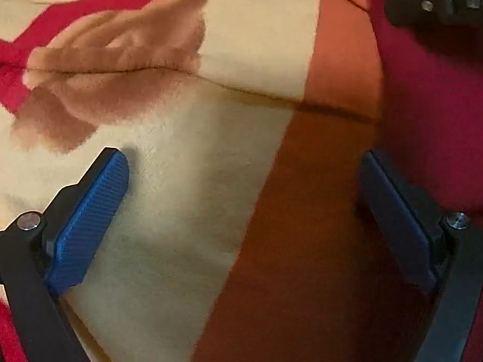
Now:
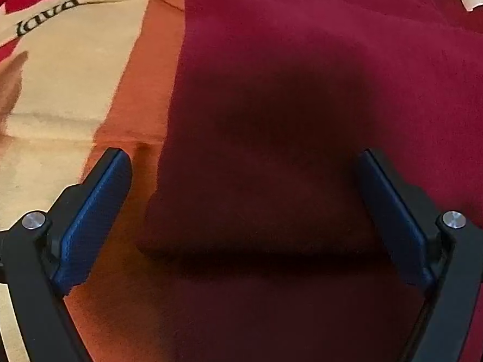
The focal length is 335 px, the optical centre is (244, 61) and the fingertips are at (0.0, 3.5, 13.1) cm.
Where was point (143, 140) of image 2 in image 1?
[345, 114]
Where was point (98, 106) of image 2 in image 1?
[294, 70]
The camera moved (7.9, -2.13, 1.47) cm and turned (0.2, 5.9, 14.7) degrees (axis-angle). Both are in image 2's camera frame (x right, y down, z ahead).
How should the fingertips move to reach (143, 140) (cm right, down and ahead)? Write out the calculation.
In image 1: (345, 114)
Lens distortion: small
With the camera's turn undone = (345, 114) rotated by (-0.2, -5.9, -14.7) degrees = (319, 91)
Disparity in x = 319 - 143 = 176 px
Pixels from centre = 319 - 244 = 75 px
Depth = (focal length * move right - pixels from centre * move ahead) / disparity = (335 * 7.9 - 75 * 1.47) / 176 = (2646.5 - 110.25) / 176 = 2536.25 / 176 = 14.4 cm
Right of the camera: about -4.6 cm
Down from the camera: about 3.6 cm
From the fingertips = (right, down, depth) - fingertips = (-4.6, 3.6, 14.4) - (0.0, 3.5, 13.1) = (-4.6, 0.1, 1.3) cm
If I closed now, would that point be between the fingertips? maybe
